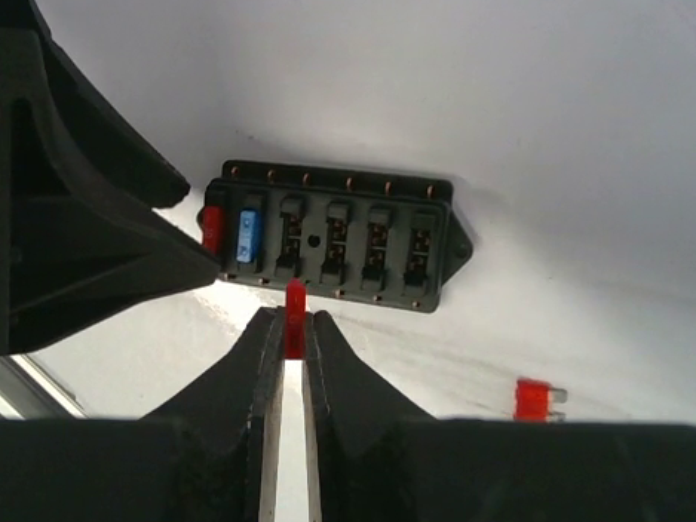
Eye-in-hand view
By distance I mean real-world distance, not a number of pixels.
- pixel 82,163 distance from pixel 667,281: 20 cm.
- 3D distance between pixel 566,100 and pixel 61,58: 17 cm.
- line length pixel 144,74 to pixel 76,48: 4 cm.
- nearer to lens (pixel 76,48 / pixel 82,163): Pixel 82,163.
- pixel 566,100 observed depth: 22 cm.
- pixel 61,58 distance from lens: 18 cm.
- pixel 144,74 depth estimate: 25 cm.
